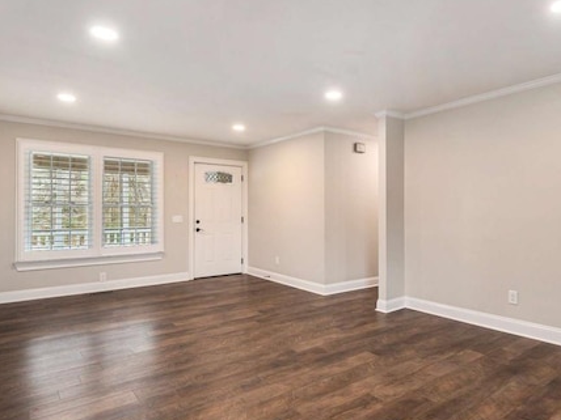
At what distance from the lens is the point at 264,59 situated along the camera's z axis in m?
3.27

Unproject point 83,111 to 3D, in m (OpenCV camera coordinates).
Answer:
(-2.45, -1.24, 5.33)

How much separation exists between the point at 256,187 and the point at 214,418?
5197mm

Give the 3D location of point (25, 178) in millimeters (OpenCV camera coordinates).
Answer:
(-3379, -419, 5771)

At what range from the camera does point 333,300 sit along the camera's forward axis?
206 inches

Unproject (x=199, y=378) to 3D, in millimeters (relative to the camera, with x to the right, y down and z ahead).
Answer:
(-575, 1251, 2961)

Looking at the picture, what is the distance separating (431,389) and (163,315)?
324 cm

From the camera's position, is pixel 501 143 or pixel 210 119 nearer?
pixel 501 143

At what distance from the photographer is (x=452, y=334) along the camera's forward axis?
3.69m

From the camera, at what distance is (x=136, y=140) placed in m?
6.55

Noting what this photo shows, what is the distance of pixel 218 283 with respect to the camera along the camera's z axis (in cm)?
670

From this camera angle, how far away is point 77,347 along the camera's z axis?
377cm

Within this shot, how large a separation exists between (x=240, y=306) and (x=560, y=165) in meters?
3.94

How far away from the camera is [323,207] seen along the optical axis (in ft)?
18.4

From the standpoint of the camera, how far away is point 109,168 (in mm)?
6335

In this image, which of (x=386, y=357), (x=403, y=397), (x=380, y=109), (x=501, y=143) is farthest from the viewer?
(x=380, y=109)

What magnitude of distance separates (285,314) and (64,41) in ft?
11.0

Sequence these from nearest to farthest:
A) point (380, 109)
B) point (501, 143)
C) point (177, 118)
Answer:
point (501, 143), point (380, 109), point (177, 118)

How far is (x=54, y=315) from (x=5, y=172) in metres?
2.14

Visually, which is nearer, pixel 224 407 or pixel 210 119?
pixel 224 407

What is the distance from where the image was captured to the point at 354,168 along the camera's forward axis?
19.4ft

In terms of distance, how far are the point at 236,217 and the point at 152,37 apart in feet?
15.6

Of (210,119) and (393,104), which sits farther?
(210,119)
